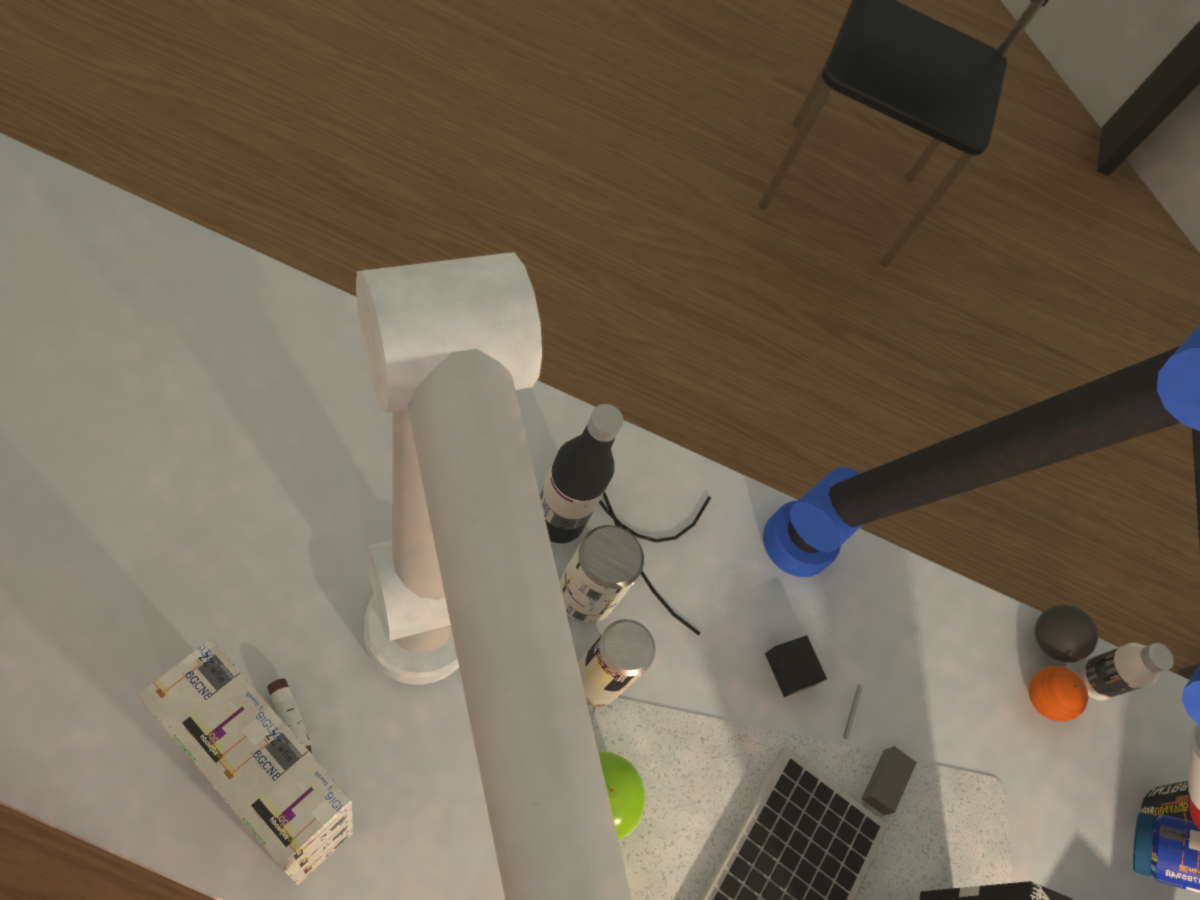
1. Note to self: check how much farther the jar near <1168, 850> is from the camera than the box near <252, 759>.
21.2 centimeters.
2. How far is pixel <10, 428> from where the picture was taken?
94.6 centimeters.
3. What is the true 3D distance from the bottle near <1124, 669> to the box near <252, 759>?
91.4 centimeters.
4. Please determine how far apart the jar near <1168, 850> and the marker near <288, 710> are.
83.0 centimeters.
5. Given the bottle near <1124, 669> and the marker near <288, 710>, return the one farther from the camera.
The bottle.
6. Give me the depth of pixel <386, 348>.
50.5 centimeters.
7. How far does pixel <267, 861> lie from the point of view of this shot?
82.2 centimeters.
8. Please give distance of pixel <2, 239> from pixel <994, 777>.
125.6 centimeters.
